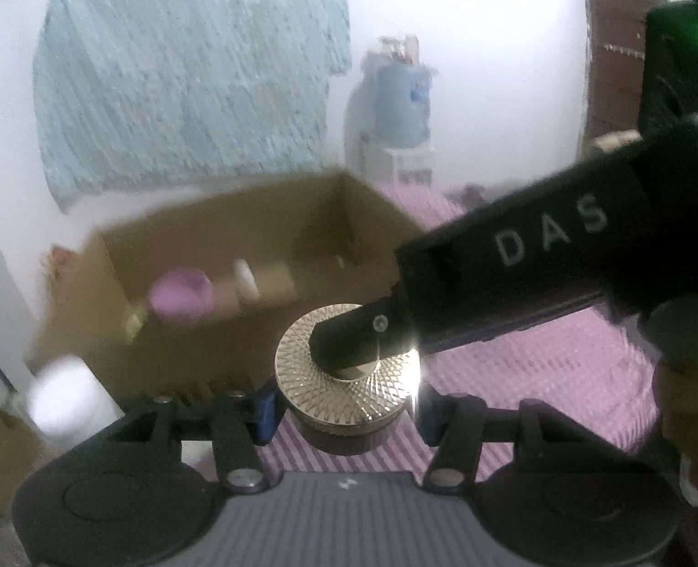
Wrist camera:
Point (x=234, y=499) closer than point (x=86, y=266)? Reply YES or NO.
YES

Kindly provide the distance between point (x=401, y=404) and point (x=86, y=266). [inches] Round it.
13 in

I'd like to know which is nearer the camera: point (x=401, y=404) or point (x=496, y=28).
point (x=401, y=404)

Please identify which of point (x=119, y=301) and point (x=580, y=113) is nearest the camera.
point (x=119, y=301)

distance camera point (x=359, y=14)
[inches] Round it.
47 in

Point (x=359, y=14) and point (x=496, y=28): distance? [inches] Round it.
36 in

